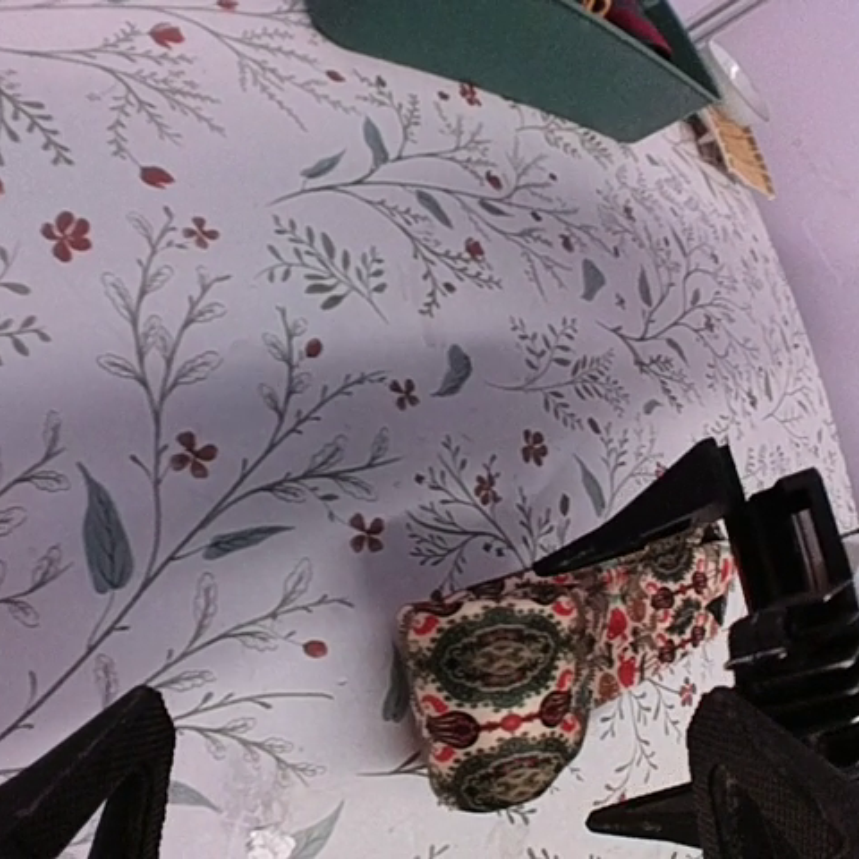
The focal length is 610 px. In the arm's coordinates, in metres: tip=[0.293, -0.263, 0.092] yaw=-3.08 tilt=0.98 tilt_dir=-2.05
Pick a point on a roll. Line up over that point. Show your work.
Roll: at (498, 688)
Where the gripper would land: (244, 684)
Error right in the picture: about 0.054 m
Error up in the picture: about 0.002 m
Picture right, in the arm's axes = (cos(yaw), sin(yaw)) = (cos(-3.08), sin(-3.08)) = (-0.998, -0.062)
Picture up, in the arm's axes = (-sin(yaw), cos(yaw)) = (0.062, -0.998)
Move = error right * picture right + error up * picture up = 0.054 * (-0.998, -0.062) + 0.002 * (0.062, -0.998) = (-0.054, -0.005) m
Target = tip + move = (0.293, -0.263) + (-0.054, -0.005) = (0.239, -0.268) m
Distance to move = sqrt((-0.054)^2 + (-0.005)^2) = 0.054 m
Lined up to begin with (within 0.02 m)? 0.054 >= 0.02, so no
